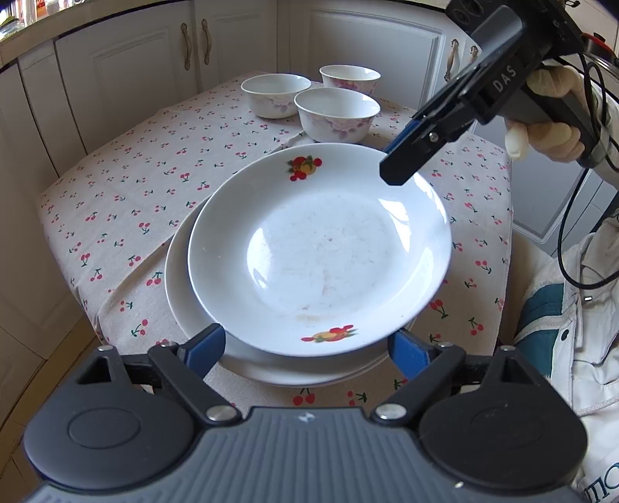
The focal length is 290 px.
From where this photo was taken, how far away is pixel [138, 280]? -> 221 millimeters
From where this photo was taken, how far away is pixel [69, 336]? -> 613 millimeters
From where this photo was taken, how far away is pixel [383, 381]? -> 179 millimeters
